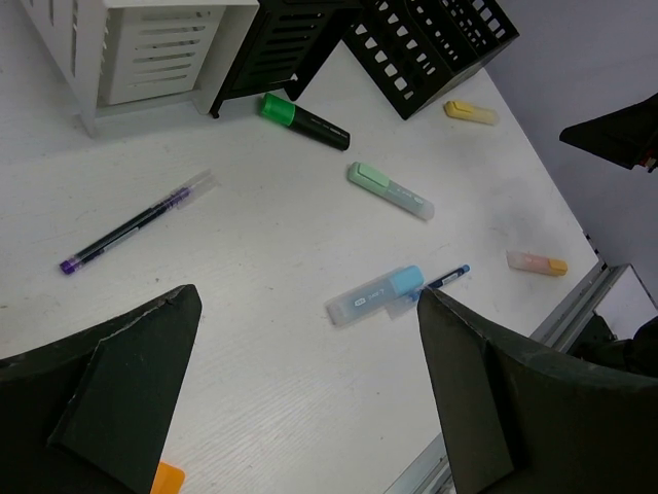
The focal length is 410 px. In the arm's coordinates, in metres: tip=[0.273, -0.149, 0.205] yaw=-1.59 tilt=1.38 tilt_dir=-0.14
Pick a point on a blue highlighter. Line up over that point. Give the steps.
Blue highlighter: pixel (375, 295)
Where the gripper would land: (185, 371)
Offset right in the image ≈ 0.164 m
Offset up in the image ≈ 0.083 m
Image right, in the arm's axes = (cos(yaw), sin(yaw)) = (cos(-1.59), sin(-1.59)) = (-0.019, -1.000)
Image up, in the arm's axes = (-sin(yaw), cos(yaw)) = (1.000, -0.019)
Move = offset right × image right + offset up × image up = 0.164 × (-0.019, -1.000) + 0.083 × (1.000, -0.019) = (0.080, -0.166) m
New position = tip + move = (0.273, -0.149) + (0.080, -0.166) = (0.353, -0.315) m
Length of the move = √(0.080² + (-0.166)²) = 0.184 m
Lined up to begin with (within 0.02 m)? 0.184 ≥ 0.02, so no
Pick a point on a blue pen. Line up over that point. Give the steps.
Blue pen: pixel (449, 276)
Where the gripper would land: (185, 371)
Offset right in the image ≈ 0.281 m
Offset up in the image ≈ 0.131 m
Image right, in the arm's axes = (cos(yaw), sin(yaw)) = (cos(-1.59), sin(-1.59)) = (-0.019, -1.000)
Image up, in the arm's axes = (-sin(yaw), cos(yaw)) = (1.000, -0.019)
Move = offset right × image right + offset up × image up = 0.281 × (-0.019, -1.000) + 0.131 × (1.000, -0.019) = (0.126, -0.283) m
New position = tip + move = (0.273, -0.149) + (0.126, -0.283) = (0.399, -0.432) m
Length of the move = √(0.126² + (-0.283)²) = 0.310 m
Lined up to begin with (within 0.02 m)? 0.310 ≥ 0.02, so no
